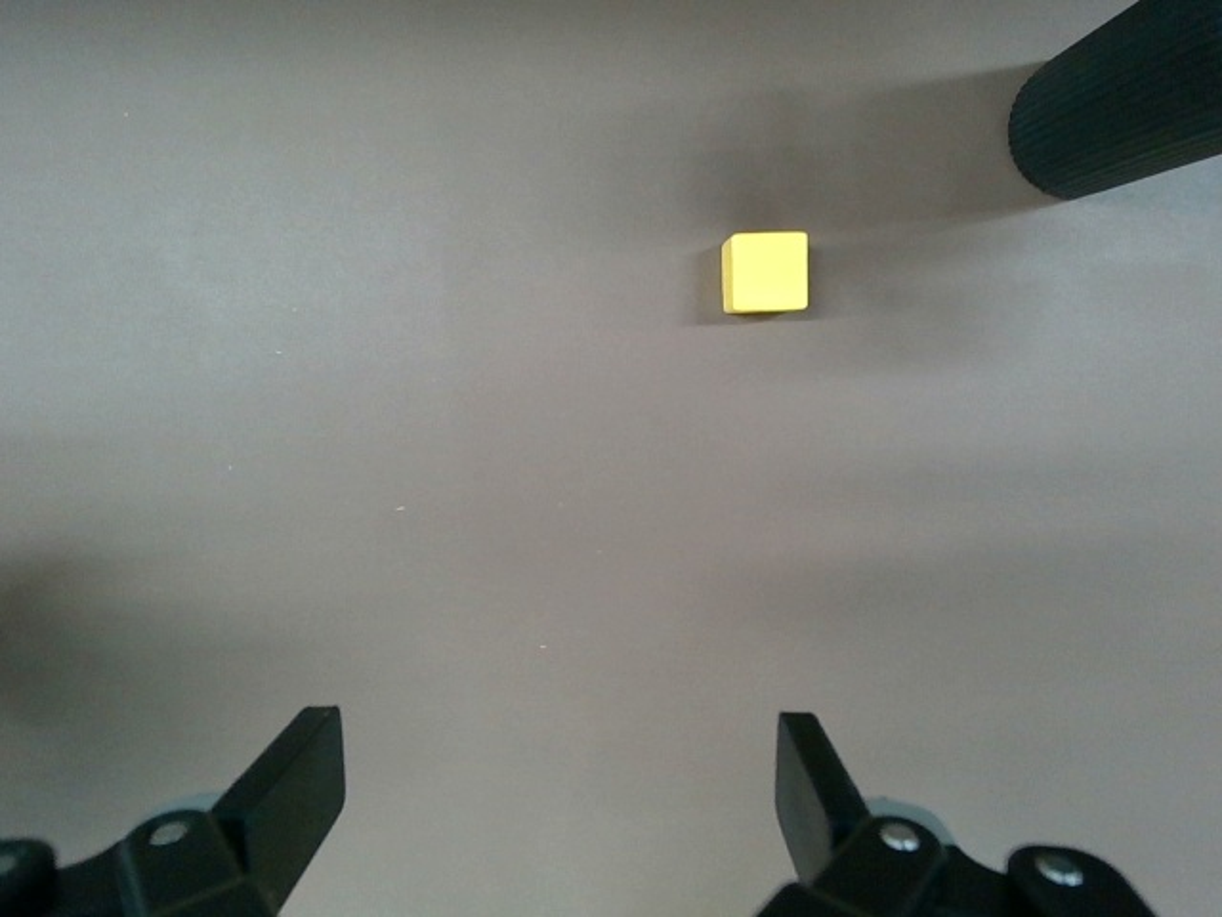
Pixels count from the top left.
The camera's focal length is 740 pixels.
[request] If the gripper were directly over the black ribbed cylinder at (1121, 109) but should be over the yellow block at (760, 262), which way should it shift to correct the error, right or left?
A. right B. left
[reply] B
[request] Drawing a vertical line through the yellow block at (760, 262), how many of the black ribbed cylinder at (1121, 109) and the yellow block at (760, 262) lie strictly to its left in the picture: one or none?
A. one B. none
[reply] B
[request] Cutting away the image from the top down, is the yellow block at (760, 262) gone before the black ribbed cylinder at (1121, 109)?
A. no B. yes
[reply] A
